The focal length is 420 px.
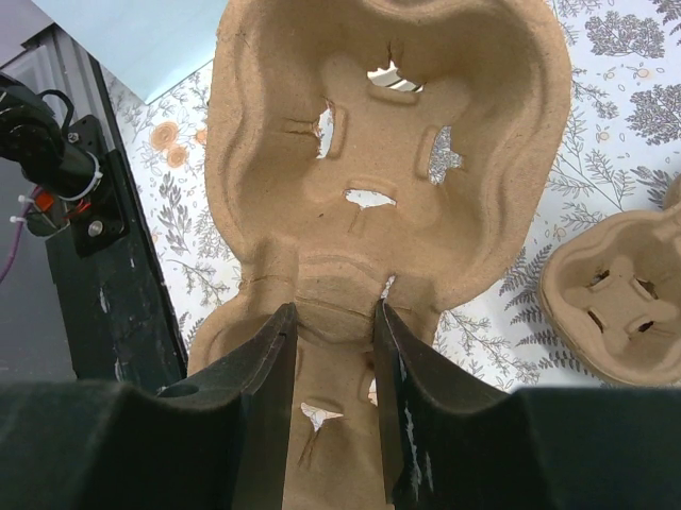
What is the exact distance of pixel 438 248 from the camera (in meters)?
0.148

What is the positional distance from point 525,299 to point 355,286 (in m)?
0.256

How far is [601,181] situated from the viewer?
0.358 metres

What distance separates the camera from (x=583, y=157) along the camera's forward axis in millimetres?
368

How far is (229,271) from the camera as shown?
0.430 meters

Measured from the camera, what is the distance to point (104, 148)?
0.530 m

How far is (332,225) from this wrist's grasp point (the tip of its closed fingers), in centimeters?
3.2

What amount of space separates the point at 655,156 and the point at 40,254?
663 mm

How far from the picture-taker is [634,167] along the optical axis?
35.4 centimetres

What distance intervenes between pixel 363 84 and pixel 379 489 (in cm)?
16.7

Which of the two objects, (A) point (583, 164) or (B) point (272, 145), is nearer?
(B) point (272, 145)

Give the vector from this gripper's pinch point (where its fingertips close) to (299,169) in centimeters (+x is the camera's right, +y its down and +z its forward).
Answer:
(-1.5, -5.4, 1.2)

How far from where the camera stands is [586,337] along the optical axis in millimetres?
266

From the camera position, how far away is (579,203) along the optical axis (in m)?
0.358

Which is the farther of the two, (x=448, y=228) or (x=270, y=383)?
(x=448, y=228)

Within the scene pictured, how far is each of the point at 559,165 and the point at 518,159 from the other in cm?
29.7

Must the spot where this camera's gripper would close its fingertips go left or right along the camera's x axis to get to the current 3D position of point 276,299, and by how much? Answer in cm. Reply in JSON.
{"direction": "left", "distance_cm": 2.2}

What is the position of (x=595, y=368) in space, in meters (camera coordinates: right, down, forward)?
(0.165, 0.071, 0.269)

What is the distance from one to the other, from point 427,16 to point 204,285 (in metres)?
0.370

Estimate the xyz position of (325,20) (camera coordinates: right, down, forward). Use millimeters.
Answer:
(-5, -76, 131)

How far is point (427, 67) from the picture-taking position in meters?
0.144

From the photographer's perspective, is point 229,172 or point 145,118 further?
point 145,118

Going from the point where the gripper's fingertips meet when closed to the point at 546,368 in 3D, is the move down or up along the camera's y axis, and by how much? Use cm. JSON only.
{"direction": "down", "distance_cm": 6.7}

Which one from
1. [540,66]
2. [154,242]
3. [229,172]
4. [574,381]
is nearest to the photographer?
[540,66]

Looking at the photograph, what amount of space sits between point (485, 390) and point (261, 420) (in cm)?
4.0

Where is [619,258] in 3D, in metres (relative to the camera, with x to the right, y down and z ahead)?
(0.209, -0.001, 0.310)

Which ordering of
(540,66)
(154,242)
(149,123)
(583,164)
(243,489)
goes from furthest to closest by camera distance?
(149,123), (154,242), (583,164), (540,66), (243,489)
